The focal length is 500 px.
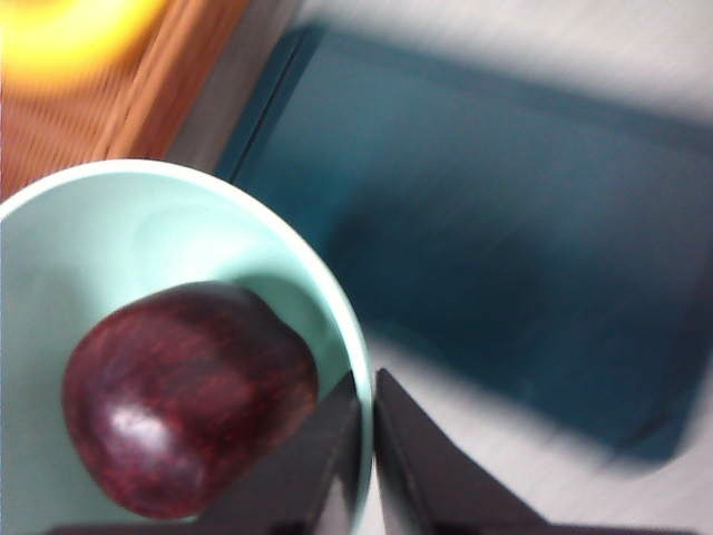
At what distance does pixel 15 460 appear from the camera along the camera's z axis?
13.5 cm

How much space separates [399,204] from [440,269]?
0.134 feet

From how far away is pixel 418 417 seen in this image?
3.76 inches

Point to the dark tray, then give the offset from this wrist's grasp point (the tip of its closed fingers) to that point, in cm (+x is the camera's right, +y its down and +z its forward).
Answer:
(511, 279), offset (6.9, -2.3, 11.7)

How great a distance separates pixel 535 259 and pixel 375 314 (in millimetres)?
82

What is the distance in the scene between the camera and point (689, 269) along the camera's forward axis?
224 mm

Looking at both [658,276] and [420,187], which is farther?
[420,187]

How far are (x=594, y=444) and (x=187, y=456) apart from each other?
0.588ft

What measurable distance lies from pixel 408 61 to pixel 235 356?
0.21 m

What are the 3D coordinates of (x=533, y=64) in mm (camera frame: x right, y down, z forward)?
(86, -104, 260)

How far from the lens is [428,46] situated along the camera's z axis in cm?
27.5

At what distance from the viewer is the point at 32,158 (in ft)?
1.03

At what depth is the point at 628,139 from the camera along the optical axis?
0.792ft

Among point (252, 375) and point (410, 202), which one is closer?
point (252, 375)

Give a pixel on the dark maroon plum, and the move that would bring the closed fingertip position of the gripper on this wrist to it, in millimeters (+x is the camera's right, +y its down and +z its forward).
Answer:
[186,396], offset (-40, -1, -14)

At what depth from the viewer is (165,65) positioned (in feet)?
0.79

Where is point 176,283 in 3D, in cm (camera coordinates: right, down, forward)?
(-6.0, 0.6, 16.1)

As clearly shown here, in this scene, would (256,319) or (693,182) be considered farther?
(693,182)

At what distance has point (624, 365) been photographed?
0.728 ft
